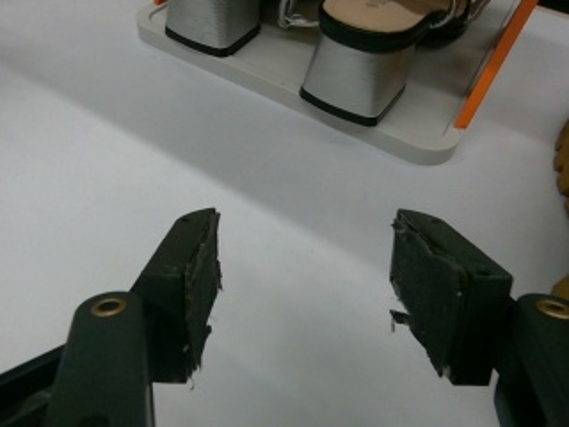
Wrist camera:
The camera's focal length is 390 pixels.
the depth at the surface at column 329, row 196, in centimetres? The surface at column 329, row 196 sits about 20.5 centimetres away.
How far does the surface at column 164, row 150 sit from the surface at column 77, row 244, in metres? Looks like 0.070 metres.
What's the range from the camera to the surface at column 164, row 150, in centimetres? Depth: 21.4 centimetres.
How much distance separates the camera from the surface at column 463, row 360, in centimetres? The surface at column 463, row 360 sits about 7.4 centimetres away.
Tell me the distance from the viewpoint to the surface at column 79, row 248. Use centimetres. That's 17.3 centimetres.
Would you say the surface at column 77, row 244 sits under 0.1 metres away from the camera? No.
